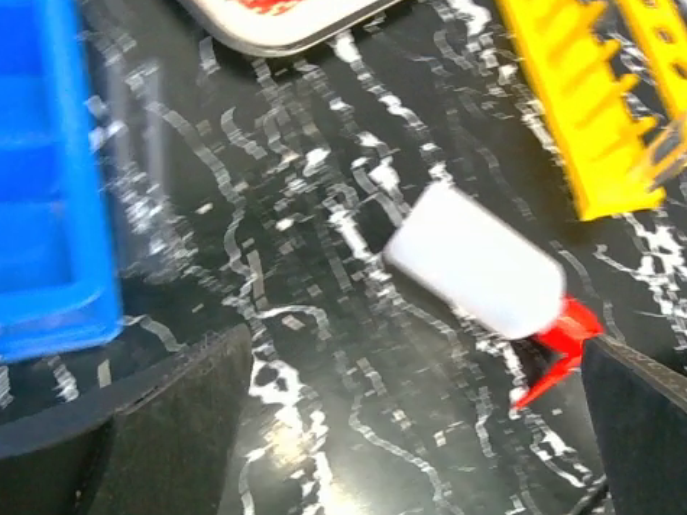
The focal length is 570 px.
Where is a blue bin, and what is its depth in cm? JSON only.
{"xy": [26, 169], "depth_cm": 28.3}
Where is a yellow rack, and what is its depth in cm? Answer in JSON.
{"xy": [598, 83], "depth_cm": 48.0}
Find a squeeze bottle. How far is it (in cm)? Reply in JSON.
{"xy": [475, 268], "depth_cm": 33.8}
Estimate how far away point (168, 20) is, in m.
0.381
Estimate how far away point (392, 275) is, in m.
0.374
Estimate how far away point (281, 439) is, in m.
0.316
